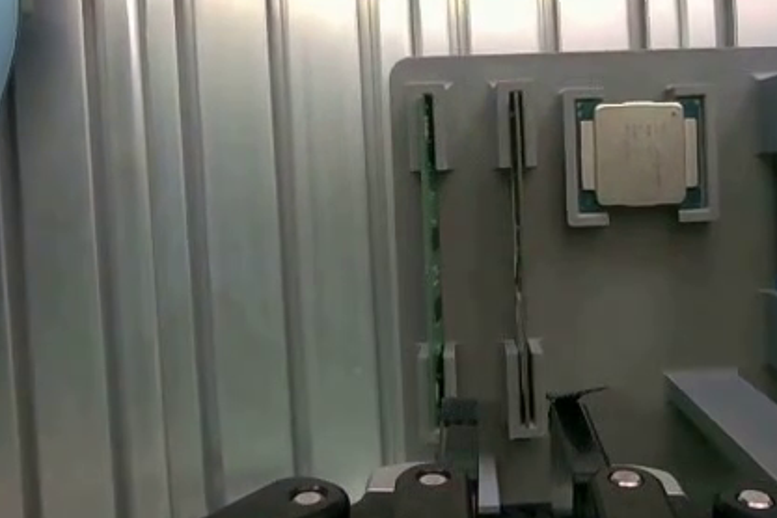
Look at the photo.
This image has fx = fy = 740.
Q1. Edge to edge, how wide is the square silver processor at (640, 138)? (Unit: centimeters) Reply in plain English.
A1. Edge to edge, the square silver processor at (640, 138) spans 3.8 centimetres.

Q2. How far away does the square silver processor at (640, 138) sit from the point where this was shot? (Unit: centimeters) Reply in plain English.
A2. The square silver processor at (640, 138) is at a depth of 30.6 centimetres.

